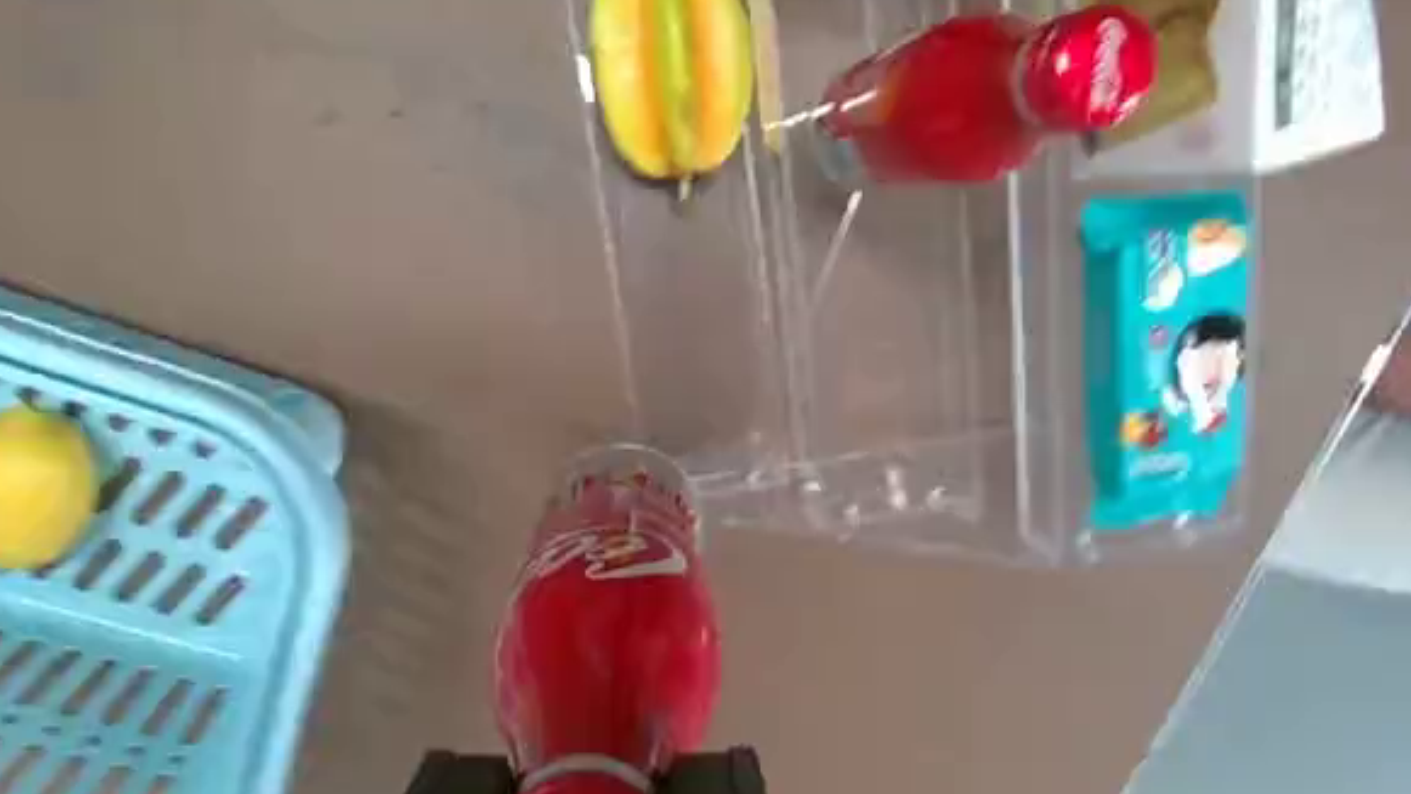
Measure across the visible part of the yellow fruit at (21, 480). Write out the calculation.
True size ~ 8.0 cm
Opposite edges: (21, 404), (21, 569)
Size in pixels = 569 - 404 = 165 px
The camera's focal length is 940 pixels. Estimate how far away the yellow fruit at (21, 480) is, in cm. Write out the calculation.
Distance = focal length * true size / size in pixels = 940 * 8.0 / 165 = 45.6 cm
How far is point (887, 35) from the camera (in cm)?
46.1
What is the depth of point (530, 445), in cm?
50.6
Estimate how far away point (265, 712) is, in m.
0.346
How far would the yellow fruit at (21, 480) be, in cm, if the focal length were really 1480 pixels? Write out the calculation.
Distance = focal length * true size / size in pixels = 1480 * 8.0 / 165 = 71.8 cm
